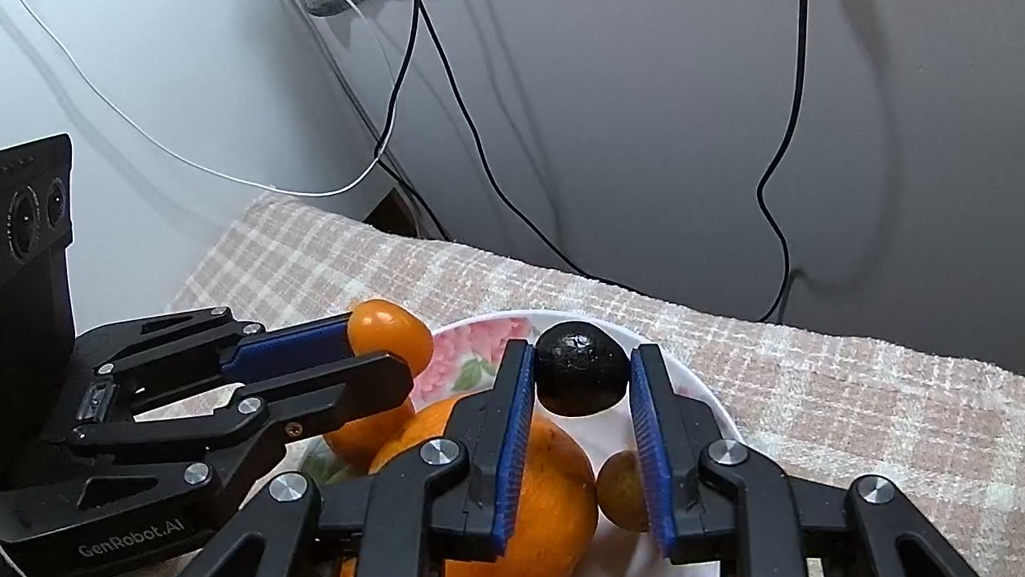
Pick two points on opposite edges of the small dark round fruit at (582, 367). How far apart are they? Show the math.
Physical size ≈ 2.3 cm
Endpoints: (582, 322), (582, 415)
Apparent size = 415 - 322 = 93 px
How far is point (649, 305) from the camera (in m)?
0.22
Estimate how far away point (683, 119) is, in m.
0.32
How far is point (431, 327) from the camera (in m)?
0.25
